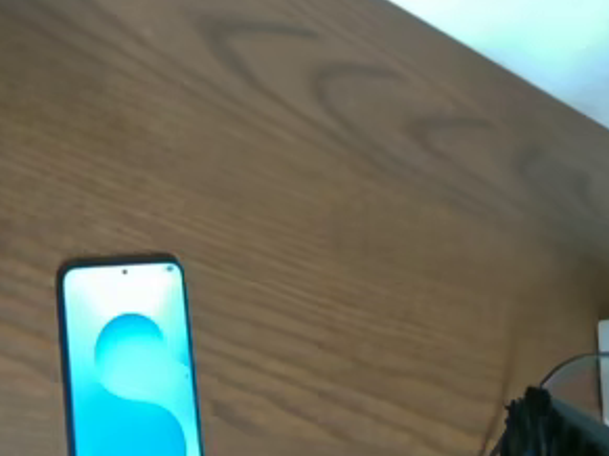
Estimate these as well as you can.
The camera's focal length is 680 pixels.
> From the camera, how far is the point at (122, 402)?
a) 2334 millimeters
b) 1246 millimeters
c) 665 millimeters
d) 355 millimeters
d)
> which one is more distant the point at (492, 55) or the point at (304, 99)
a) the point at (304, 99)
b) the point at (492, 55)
b)
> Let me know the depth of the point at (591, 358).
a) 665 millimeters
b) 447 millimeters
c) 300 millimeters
a)
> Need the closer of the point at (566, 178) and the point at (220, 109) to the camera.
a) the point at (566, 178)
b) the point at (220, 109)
b)
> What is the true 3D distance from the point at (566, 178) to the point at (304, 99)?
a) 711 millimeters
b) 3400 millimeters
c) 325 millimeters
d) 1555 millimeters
c)
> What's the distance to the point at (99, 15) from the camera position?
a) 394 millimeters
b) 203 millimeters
a)
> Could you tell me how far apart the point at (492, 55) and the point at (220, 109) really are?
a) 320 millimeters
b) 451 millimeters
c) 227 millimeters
a)
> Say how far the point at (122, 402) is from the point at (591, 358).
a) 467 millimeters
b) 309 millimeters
a)
